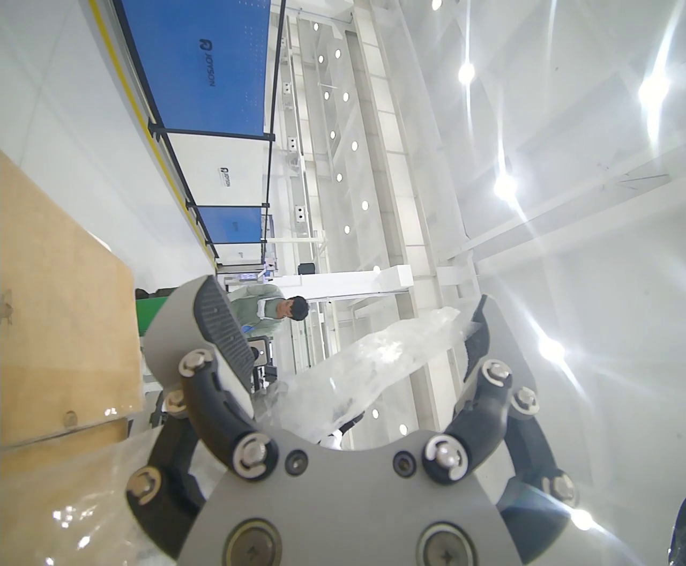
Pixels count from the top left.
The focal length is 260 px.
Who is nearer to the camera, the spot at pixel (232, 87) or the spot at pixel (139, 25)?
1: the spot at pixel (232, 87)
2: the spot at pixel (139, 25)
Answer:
2
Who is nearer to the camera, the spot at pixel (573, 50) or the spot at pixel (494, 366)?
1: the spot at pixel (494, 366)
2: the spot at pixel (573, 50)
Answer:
1
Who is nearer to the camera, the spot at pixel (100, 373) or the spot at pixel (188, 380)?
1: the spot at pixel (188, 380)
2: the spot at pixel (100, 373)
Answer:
1
